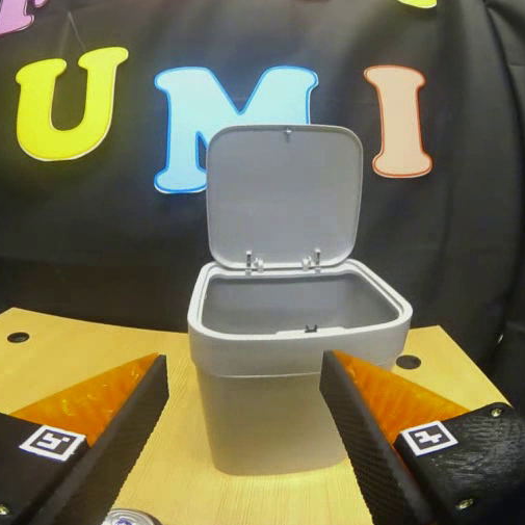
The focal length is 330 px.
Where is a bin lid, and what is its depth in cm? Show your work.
Pixel: (283, 167)
Edge pixels: (206, 195), (360, 195)
Size in pixels = 360 − 206 = 154 px
Physical size ≈ 19.9 cm
Distance from the camera = focal length × physical size ÷ size in pixels = 330 × 19.9 ÷ 154 = 42.6 cm
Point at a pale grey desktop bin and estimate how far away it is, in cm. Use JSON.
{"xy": [288, 303], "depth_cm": 42.9}
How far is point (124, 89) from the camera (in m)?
0.653
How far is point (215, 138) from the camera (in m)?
0.376
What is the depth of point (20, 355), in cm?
48.5
